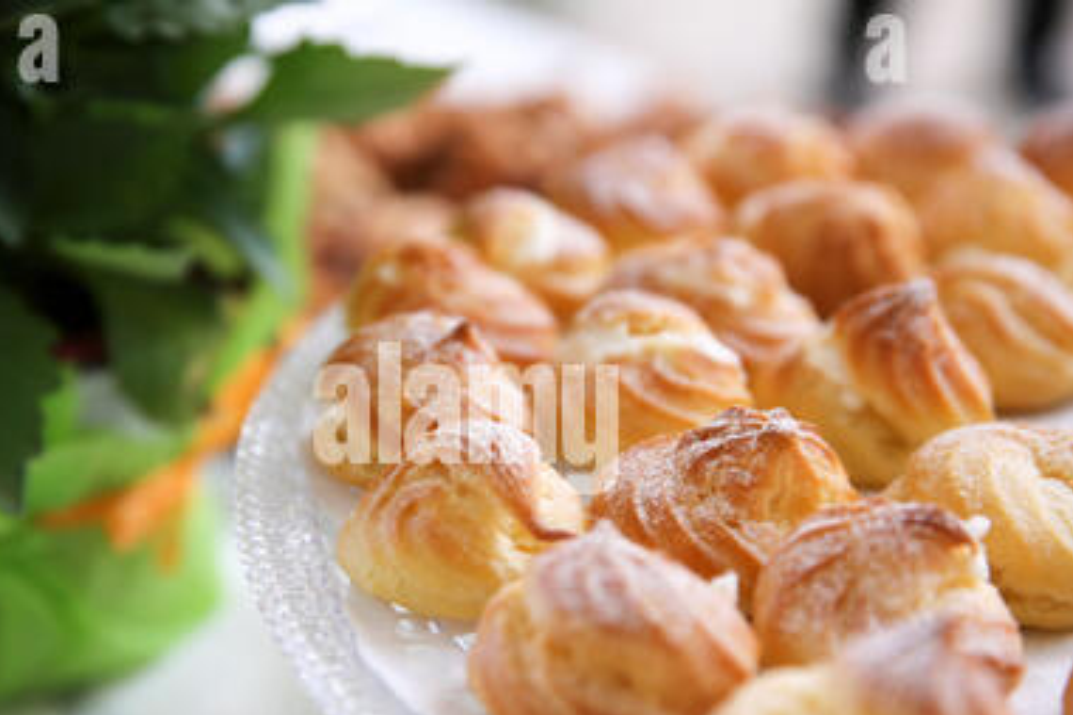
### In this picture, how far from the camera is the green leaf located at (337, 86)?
It's roughly 53.8cm from the lens.

